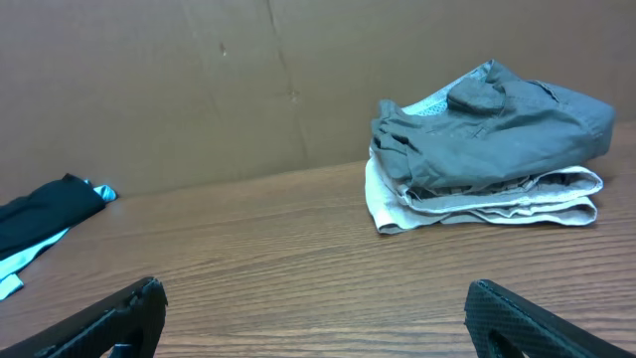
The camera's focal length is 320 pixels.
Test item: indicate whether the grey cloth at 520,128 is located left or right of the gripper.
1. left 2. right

2. right

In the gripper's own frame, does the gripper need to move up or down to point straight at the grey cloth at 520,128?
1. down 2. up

1. down

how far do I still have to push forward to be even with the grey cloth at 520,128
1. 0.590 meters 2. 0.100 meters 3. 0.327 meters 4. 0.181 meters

3. 0.327 meters

